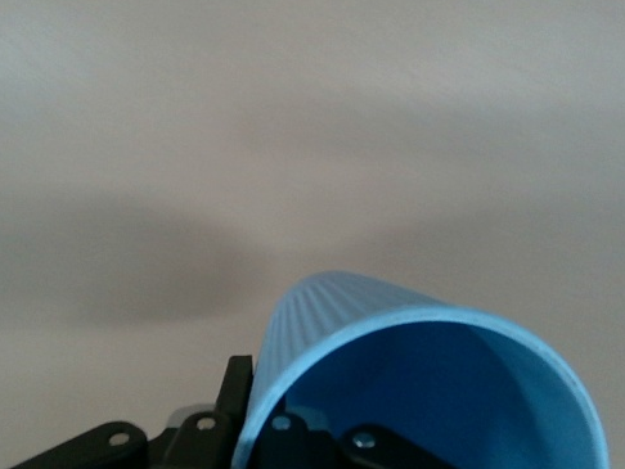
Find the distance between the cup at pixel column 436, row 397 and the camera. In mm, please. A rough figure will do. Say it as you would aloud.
One hundred ninety-six millimetres.
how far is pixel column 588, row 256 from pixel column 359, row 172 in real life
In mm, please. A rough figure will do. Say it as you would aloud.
One hundred sixty-two millimetres.
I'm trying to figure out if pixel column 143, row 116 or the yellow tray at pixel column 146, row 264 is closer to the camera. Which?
Not in frame.
